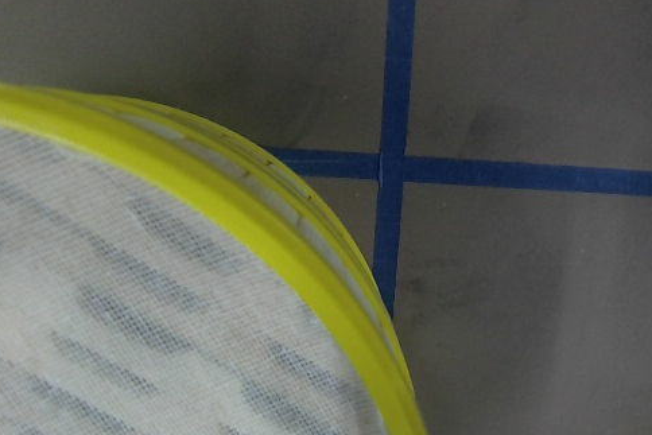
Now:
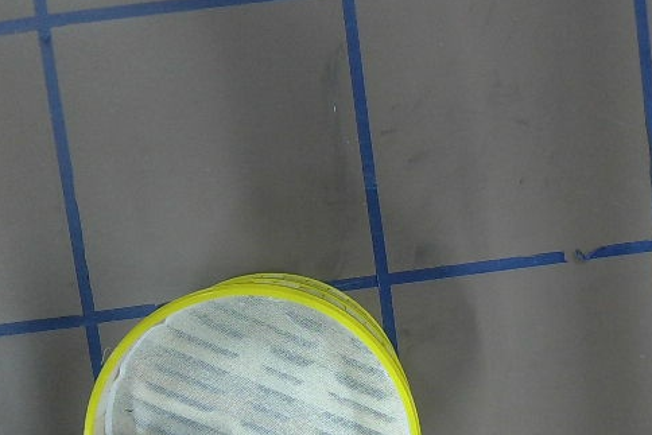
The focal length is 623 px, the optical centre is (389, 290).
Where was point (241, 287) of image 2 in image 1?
out of view
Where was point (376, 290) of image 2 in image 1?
[373, 186]
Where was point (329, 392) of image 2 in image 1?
[223, 423]
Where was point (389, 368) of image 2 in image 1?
[400, 418]
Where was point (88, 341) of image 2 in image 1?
out of view
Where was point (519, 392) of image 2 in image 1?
[604, 432]
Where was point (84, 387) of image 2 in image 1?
out of view
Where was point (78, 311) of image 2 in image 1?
out of view
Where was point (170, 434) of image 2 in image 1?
out of view
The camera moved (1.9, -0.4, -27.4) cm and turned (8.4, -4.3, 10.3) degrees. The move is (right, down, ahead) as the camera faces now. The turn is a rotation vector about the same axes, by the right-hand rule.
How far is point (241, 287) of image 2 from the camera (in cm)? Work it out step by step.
In image 1: out of view, so can't triangulate
Depth by eye ≈ 40.2 cm
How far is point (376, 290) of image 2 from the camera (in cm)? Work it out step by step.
In image 1: (373, 186)
Lens distortion: small
Corrected for the turn = (373, 186) rotated by (-8.4, 4.3, -10.3) degrees = (410, 278)
Parallax in x = 410 − 376 = 34 px
Pixels from centre = 410 − 389 = 21 px
Depth = (focal length × move right − pixels from centre × move ahead) / parallax = (623 × 1.9 − 21 × (-27.4)) / 34 = (1183.7 − (-575.4)) / 34 = 1759.1 / 34 = 51.7 cm
